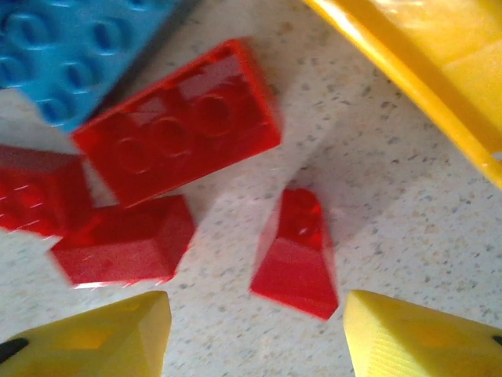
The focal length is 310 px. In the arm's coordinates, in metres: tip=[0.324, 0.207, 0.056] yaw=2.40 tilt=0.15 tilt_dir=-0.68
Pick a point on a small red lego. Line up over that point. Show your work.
Small red lego: pixel (295, 257)
Spot straight below the gripper: (262, 273)
Gap right in the picture ~ 0.011 m
Gap up in the picture ~ 0.009 m
Picture right, in the arm's axes = (cos(yaw), sin(yaw)) = (cos(2.40), sin(2.40)) = (-0.737, 0.675)
Picture up, in the arm's axes = (-sin(yaw), cos(yaw)) = (-0.675, -0.737)
Move = gap right * picture right + gap up * picture up = 0.011 * (-0.737, 0.675) + 0.009 * (-0.675, -0.737) = (-0.014, 0.001) m
Target = tip + move = (0.324, 0.207) + (-0.014, 0.001) = (0.310, 0.208) m
Distance to move = sqrt((-0.014)**2 + 0.001**2) = 0.014 m
Lined up to begin with (within 0.02 m)? 0.014 < 0.02, so yes
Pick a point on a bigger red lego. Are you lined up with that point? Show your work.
Bigger red lego: pixel (45, 200)
Spot straight below the gripper: (262, 273)
Gap right in the picture ~ -0.087 m
Gap up in the picture ~ 0.017 m
Picture right, in the arm's axes = (cos(yaw), sin(yaw)) = (cos(2.40), sin(2.40)) = (-0.737, 0.675)
Picture up, in the arm's axes = (-sin(yaw), cos(yaw)) = (-0.675, -0.737)
Move = gap right * picture right + gap up * picture up = -0.087 * (-0.737, 0.675) + 0.017 * (-0.675, -0.737) = (0.053, -0.071) m
Target = tip + move = (0.324, 0.207) + (0.053, -0.071) = (0.377, 0.136) m
Distance to move = sqrt(0.053**2 + (-0.071)**2) = 0.089 m
Lined up (within 0.02 m)? 0.089 >= 0.02, so no
